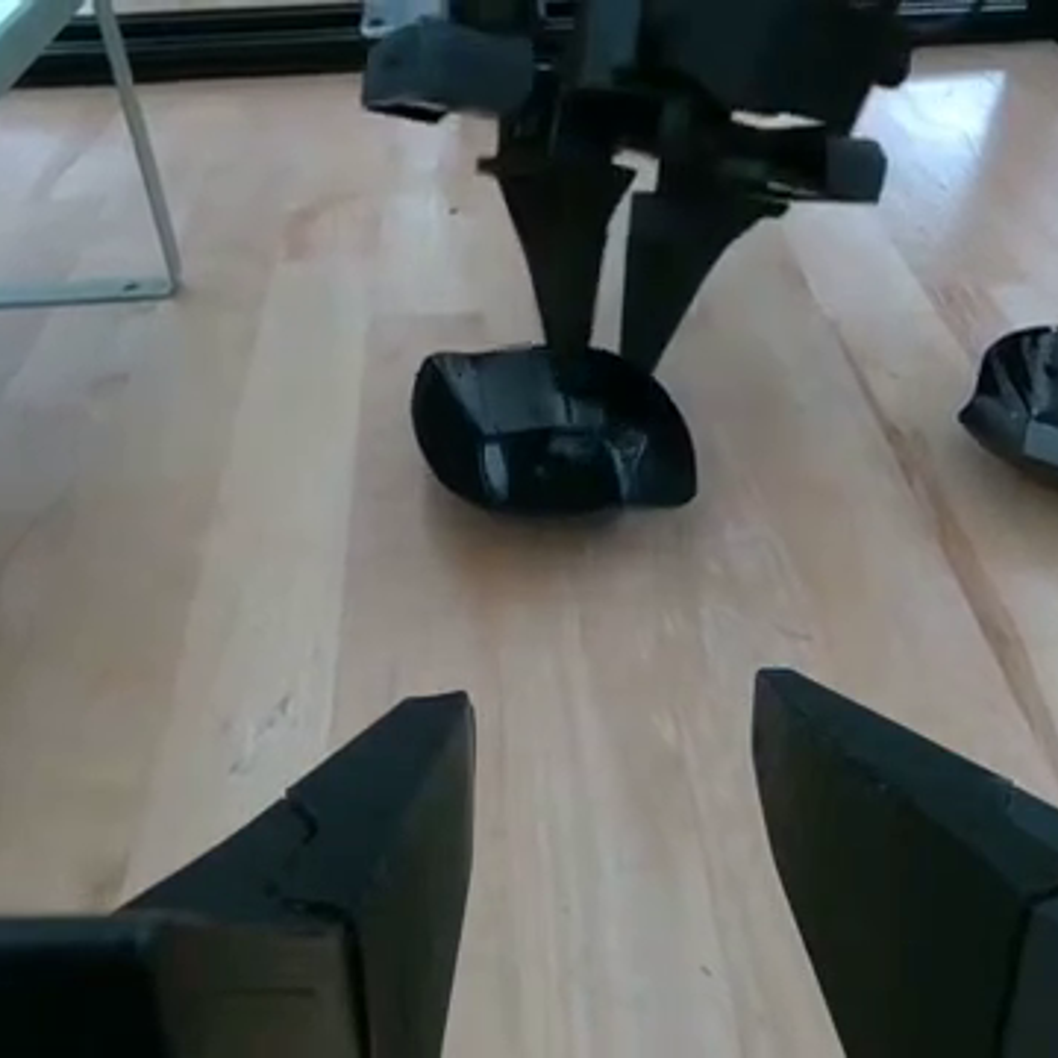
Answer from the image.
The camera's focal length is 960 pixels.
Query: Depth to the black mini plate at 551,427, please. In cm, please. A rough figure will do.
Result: Roughly 29 cm from the viewpoint.
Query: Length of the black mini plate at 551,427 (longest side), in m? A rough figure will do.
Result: I make the black mini plate at 551,427 about 0.09 m.
